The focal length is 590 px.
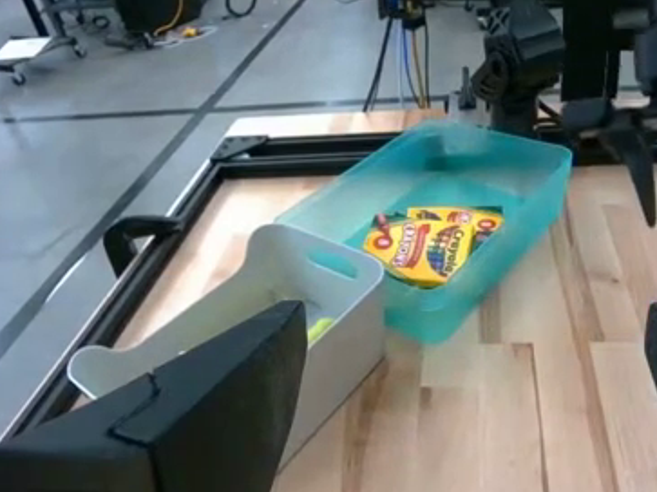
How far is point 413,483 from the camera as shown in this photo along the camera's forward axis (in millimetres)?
375

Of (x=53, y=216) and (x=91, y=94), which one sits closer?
(x=53, y=216)

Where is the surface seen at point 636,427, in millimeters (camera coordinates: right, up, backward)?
(206, -123, -369)

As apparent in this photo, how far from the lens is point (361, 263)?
46.2cm

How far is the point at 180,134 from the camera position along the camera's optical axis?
2.87 metres

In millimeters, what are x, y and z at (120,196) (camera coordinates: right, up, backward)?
(-814, 202, -2488)

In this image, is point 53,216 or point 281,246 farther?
point 53,216

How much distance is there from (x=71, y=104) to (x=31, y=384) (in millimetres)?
2103

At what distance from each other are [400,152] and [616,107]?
10.45 inches

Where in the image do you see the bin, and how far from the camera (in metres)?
[462,236], 0.527 metres

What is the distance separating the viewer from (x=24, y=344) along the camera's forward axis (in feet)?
6.10

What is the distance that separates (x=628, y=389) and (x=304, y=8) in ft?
14.22

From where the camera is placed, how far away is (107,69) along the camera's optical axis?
378.6cm

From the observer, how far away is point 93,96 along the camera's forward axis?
344.6 centimetres

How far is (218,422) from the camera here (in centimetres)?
7.7

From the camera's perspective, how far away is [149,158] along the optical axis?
2722mm

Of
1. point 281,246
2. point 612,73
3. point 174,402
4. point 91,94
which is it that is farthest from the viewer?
point 91,94

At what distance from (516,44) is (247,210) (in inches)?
13.55
